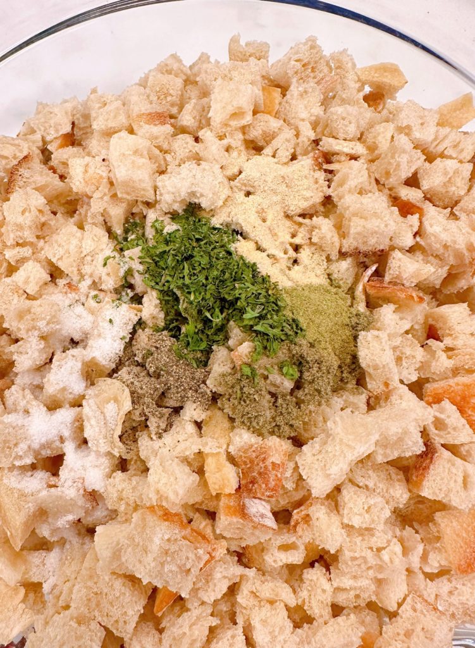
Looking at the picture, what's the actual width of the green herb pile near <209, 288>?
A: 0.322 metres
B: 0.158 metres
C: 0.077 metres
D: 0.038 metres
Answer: D
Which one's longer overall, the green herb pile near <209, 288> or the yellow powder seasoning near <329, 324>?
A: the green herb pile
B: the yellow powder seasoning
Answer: A
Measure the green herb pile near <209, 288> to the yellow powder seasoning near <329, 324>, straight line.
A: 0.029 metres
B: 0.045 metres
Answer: B
